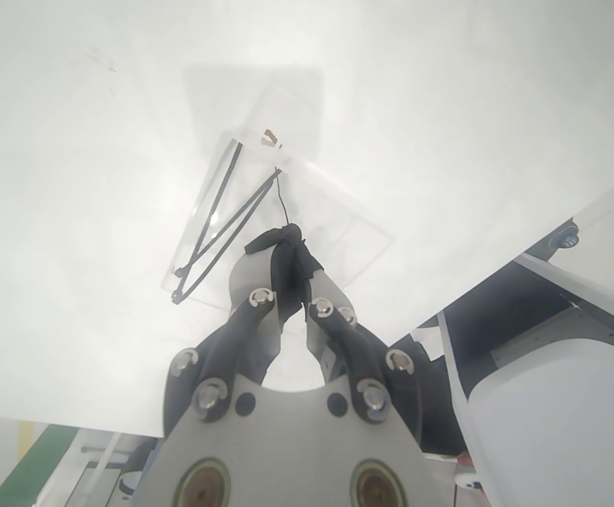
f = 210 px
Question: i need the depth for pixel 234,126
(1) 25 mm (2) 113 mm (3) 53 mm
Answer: (2) 113 mm

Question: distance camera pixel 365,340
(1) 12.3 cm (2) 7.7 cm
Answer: (2) 7.7 cm

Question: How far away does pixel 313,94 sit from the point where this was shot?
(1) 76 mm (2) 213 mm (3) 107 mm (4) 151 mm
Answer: (3) 107 mm

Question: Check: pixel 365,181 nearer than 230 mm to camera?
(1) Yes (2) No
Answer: (1) Yes

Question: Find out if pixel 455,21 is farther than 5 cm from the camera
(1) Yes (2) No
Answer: (1) Yes

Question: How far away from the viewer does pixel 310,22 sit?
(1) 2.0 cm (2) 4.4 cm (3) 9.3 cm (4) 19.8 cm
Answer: (3) 9.3 cm

